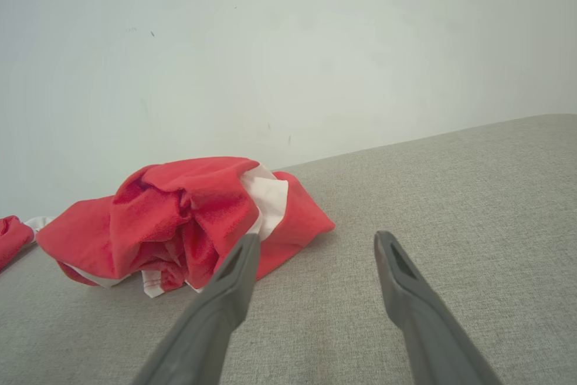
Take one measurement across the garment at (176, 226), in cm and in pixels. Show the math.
Real size ~ 21.1 cm
Opposite edges: (42, 248), (316, 205)
Apparent size = sqrt((316 - 42)**2 + (248 - 205)**2) = 277 px
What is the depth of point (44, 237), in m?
0.212
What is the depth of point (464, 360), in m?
0.062
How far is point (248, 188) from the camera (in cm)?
21.3
